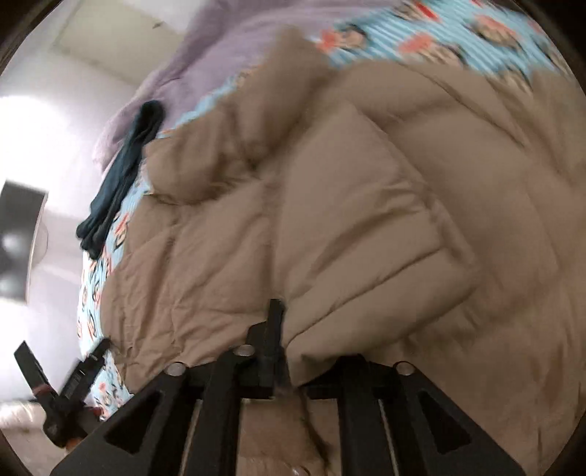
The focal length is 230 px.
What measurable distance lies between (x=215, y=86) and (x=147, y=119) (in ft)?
0.58

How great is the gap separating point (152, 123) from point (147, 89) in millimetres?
319

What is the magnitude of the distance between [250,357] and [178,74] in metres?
0.67

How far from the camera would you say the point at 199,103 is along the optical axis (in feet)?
0.99

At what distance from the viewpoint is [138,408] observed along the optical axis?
0.04 metres

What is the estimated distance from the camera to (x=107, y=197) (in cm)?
38.8

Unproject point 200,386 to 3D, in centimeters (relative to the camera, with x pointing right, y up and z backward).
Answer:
(-2.9, -4.6, -6.2)

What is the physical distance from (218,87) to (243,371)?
0.39 m

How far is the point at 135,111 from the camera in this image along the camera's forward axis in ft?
1.65

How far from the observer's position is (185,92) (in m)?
0.35

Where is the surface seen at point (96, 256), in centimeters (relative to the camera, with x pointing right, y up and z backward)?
(-45.4, -1.5, -39.7)

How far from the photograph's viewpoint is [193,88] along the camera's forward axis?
34.0 cm

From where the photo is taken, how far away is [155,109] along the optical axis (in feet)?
1.13

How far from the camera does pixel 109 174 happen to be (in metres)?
0.45

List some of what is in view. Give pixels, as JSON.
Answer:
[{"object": "tan quilted puffer jacket", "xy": [329, 205]}]
